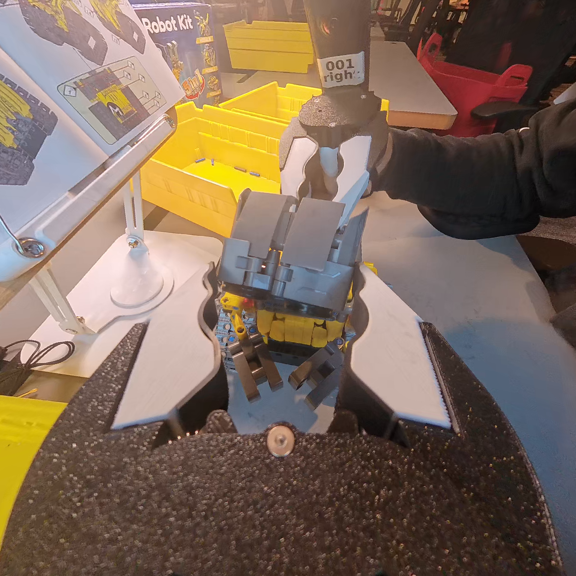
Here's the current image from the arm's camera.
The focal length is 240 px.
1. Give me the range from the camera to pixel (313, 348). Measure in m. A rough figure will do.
0.19
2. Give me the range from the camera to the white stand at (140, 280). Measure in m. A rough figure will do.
0.31
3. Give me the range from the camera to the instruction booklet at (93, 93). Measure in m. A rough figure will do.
0.18
